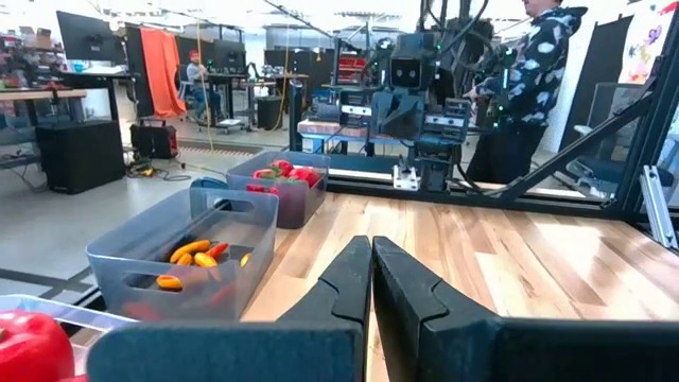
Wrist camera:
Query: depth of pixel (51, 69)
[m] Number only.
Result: 3.35
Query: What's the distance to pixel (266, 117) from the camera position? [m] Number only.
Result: 5.16
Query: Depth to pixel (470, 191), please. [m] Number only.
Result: 0.71
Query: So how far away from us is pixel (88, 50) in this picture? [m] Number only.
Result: 3.55
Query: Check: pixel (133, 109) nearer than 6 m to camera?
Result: yes
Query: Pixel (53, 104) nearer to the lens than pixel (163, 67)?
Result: yes
